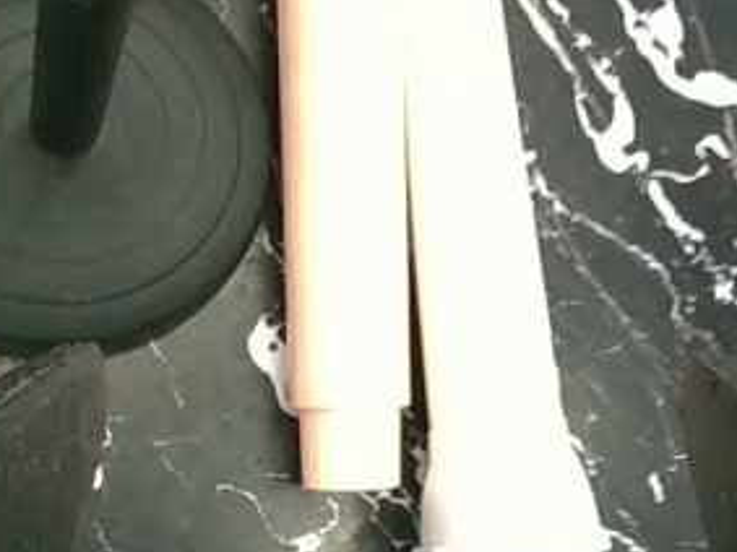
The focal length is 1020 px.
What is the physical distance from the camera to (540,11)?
327 mm

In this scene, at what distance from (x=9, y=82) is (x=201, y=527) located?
121mm

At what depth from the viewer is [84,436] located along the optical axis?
0.143m

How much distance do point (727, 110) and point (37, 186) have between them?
8.93 inches

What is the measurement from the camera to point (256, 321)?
27.7cm

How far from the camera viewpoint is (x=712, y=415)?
0.449ft

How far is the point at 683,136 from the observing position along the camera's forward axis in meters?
0.336

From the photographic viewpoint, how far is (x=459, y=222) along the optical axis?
0.270m

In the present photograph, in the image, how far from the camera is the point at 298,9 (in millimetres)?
268

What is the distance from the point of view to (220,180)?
266mm

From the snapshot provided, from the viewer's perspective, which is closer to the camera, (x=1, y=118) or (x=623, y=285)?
(x=1, y=118)

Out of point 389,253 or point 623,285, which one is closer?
point 389,253

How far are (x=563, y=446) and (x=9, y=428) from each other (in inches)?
6.72

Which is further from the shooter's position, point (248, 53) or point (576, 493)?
point (248, 53)

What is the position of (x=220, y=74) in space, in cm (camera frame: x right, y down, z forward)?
(-3.9, -5.4, 27.2)

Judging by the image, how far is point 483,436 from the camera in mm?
253

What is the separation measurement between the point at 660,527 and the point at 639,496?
0.037 feet

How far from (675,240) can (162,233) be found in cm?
16.5

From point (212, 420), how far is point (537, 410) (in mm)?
84

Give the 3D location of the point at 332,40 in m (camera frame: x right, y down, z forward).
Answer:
(-0.009, -0.062, 0.266)

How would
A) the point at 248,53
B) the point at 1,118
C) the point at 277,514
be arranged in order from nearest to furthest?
1. the point at 1,118
2. the point at 277,514
3. the point at 248,53

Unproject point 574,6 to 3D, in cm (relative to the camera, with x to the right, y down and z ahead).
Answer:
(6.8, -8.9, 33.1)

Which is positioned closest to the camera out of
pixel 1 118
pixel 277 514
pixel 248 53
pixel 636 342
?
pixel 1 118
